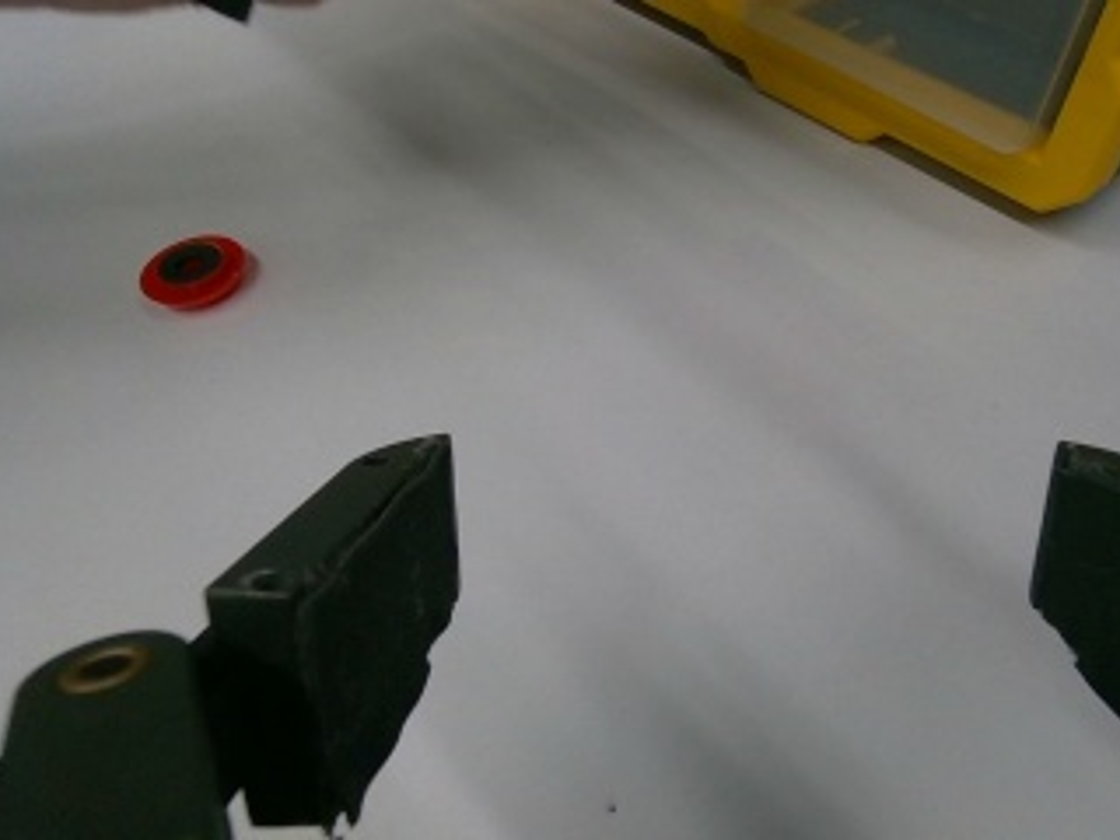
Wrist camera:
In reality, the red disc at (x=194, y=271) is 3.0 cm wide.
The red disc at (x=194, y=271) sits 22.4 cm from the camera.
